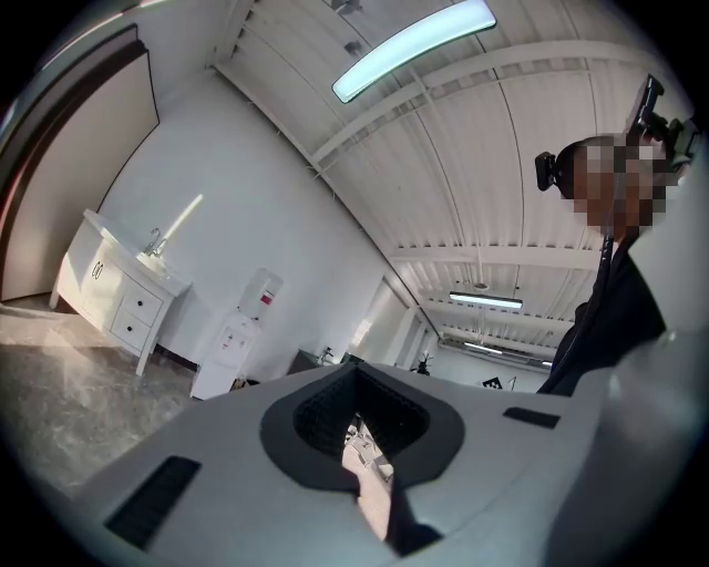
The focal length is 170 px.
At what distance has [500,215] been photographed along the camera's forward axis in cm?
144.3

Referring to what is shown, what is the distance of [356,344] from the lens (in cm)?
307.6

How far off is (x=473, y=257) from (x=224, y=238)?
2991 millimetres

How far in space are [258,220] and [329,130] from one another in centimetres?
132.8

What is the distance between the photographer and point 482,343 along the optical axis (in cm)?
437.4

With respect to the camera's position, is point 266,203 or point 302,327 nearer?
point 266,203

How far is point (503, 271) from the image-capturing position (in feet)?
6.739

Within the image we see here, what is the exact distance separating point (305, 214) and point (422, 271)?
2437mm

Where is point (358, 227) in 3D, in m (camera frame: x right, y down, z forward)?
(0.070, -0.889, 2.664)

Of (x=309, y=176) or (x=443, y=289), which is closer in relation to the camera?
(x=309, y=176)

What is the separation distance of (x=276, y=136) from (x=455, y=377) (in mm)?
7275

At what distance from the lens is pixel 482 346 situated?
4.287 metres

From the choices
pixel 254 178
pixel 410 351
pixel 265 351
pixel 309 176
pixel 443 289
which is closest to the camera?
pixel 254 178

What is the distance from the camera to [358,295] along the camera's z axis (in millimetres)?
2779

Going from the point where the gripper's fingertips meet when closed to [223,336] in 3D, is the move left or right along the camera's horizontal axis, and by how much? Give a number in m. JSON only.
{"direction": "left", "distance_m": 1.090}

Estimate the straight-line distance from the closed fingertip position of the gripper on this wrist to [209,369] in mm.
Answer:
1693

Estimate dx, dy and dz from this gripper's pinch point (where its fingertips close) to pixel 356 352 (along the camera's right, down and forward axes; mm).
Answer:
(32, 1312, 2984)

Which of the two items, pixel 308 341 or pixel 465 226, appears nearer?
pixel 465 226

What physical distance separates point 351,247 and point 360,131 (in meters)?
1.582

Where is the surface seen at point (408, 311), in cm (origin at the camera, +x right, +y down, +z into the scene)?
(142.5, 78.6, 427.5)

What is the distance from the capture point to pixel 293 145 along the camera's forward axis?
5.833ft

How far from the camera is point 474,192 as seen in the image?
1.417 m

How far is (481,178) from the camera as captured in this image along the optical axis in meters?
1.261

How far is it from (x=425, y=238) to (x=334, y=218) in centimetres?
141.2

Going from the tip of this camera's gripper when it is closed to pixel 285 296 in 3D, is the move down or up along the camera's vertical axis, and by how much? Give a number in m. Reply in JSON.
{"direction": "down", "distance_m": 0.119}

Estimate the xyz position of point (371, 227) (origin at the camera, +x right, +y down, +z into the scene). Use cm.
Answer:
(28.3, -87.8, 262.3)

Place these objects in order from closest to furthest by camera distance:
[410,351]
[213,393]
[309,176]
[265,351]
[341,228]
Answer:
[213,393] → [265,351] → [309,176] → [341,228] → [410,351]
